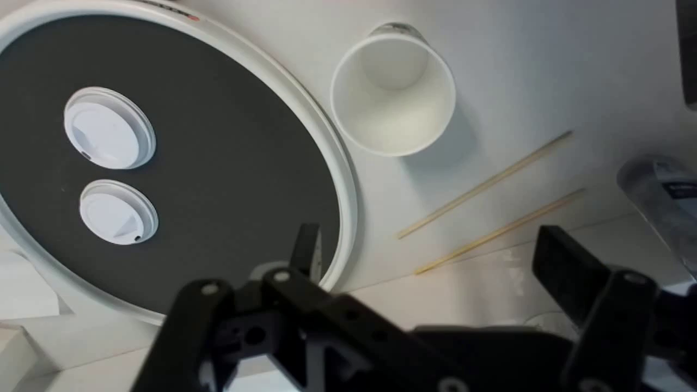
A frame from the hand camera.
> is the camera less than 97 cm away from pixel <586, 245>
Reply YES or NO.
YES.
